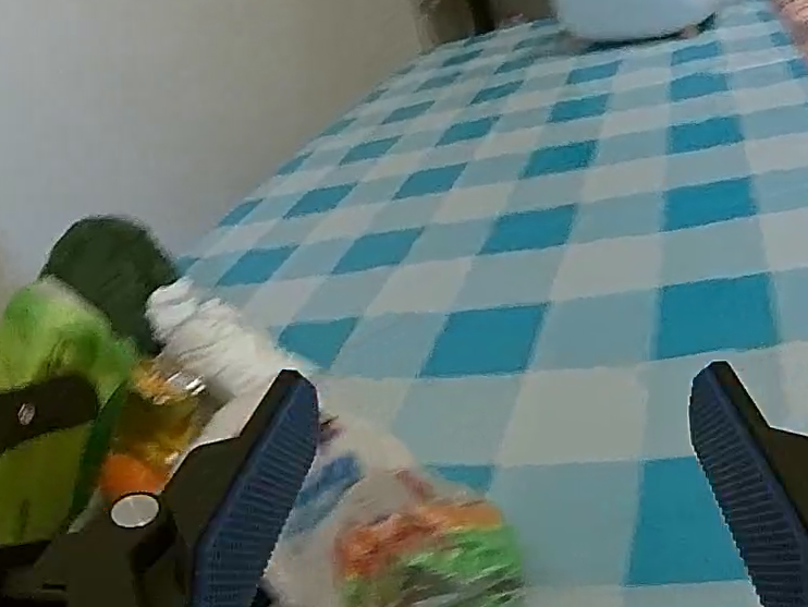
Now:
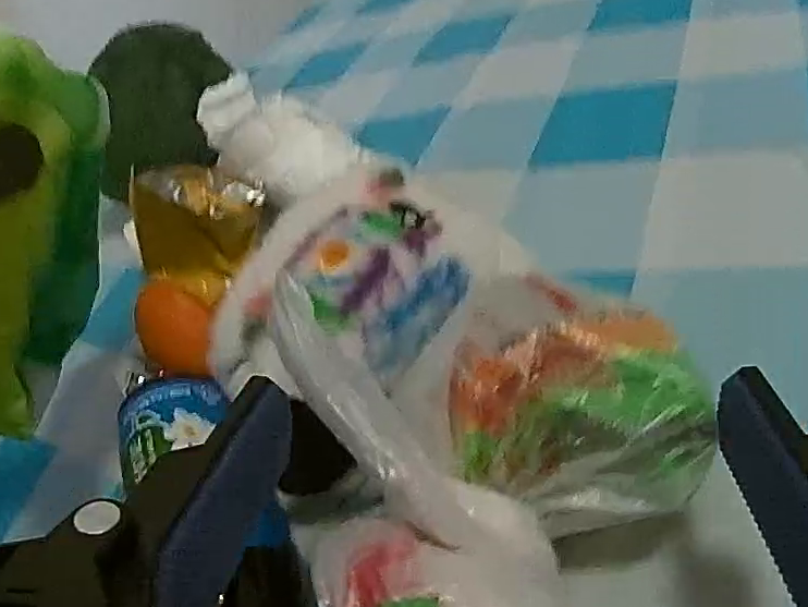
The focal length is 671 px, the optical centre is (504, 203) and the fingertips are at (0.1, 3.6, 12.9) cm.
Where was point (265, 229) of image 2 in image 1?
[204, 417]
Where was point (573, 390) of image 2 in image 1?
[420, 553]
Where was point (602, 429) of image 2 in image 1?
[441, 579]
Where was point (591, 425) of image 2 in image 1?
[434, 576]
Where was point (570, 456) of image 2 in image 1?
[419, 597]
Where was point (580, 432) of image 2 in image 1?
[426, 581]
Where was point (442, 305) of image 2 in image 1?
[337, 491]
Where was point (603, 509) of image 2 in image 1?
out of view
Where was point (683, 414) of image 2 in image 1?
[500, 571]
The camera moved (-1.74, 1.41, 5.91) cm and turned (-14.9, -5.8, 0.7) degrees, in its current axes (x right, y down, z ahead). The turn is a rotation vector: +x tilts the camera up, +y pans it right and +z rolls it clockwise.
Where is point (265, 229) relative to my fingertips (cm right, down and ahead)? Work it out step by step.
Same point in image 1: (204, 417)
Lens distortion: too large to triangulate
Estimated depth ≈ 27.5 cm
Right of the camera ≈ -10.3 cm
Down from the camera ≈ 1.1 cm
From the fingertips = (right, down, depth) − fingertips = (-10.3, 1.1, 27.5) − (0.1, 3.6, 12.9) = (-10.4, -2.5, 14.6) cm
Is that point where the fingertips would close? no
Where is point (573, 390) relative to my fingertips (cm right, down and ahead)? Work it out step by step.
Same point in image 1: (420, 553)
Lens distortion: too large to triangulate
Estimated depth ≈ 12.2 cm
Right of the camera = (x − centre x) × depth / focal length = (573 − 504) × 12.2 / 671 = 1.3 cm
Down from the camera = (y − centre y) × depth / focal length = (390 − 203) × 12.2 / 671 = 3.4 cm
From the fingertips = (right, down, depth) − fingertips = (1.3, 3.4, 12.2) − (0.1, 3.6, 12.9) = (1.2, -0.2, -0.7) cm
Is that point where the fingertips would close? yes
